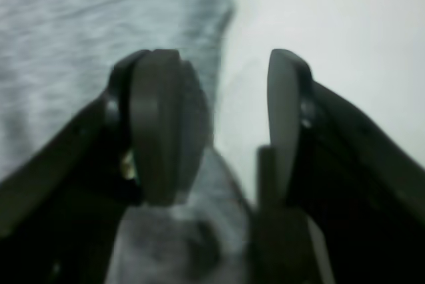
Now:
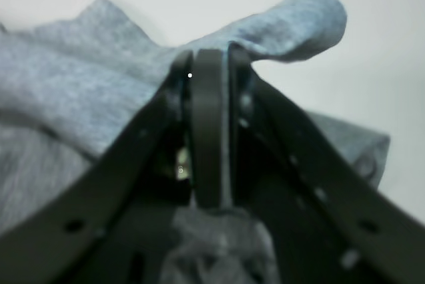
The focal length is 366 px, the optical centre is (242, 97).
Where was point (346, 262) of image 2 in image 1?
on the gripper
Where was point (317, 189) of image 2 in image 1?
on the gripper
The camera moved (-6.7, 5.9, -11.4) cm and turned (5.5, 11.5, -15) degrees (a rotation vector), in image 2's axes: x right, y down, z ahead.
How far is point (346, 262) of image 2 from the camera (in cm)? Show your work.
Same point in image 1: it moves with the camera, so can't triangulate
Estimated depth ~ 5.6 cm
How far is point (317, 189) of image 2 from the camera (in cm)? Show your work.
Same point in image 1: it moves with the camera, so can't triangulate
Estimated depth ~ 6.5 cm
